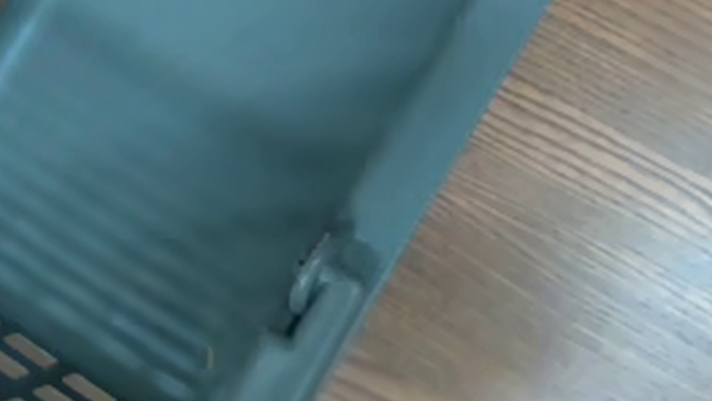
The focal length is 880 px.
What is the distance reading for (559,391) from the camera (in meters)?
0.442

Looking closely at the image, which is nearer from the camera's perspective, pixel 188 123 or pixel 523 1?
pixel 523 1

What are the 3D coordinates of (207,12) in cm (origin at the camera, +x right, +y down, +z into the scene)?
(-7.8, -10.0, 47.1)

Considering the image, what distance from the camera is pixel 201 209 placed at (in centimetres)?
46.6

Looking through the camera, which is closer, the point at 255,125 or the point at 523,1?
the point at 523,1

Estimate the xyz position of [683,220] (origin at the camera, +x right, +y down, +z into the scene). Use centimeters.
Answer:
(16.7, 1.1, 43.5)

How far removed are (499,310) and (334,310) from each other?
0.911 ft

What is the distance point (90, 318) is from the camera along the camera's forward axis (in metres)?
0.474

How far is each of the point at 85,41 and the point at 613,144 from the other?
28.4cm

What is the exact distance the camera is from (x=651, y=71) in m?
0.443

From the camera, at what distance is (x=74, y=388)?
453mm

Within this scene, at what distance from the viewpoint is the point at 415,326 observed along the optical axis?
45.7cm

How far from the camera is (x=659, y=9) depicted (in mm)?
443

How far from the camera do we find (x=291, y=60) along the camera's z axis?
462 mm

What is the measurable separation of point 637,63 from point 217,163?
0.736 feet

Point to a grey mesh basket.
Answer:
(128, 39)

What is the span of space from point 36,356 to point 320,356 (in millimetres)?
322
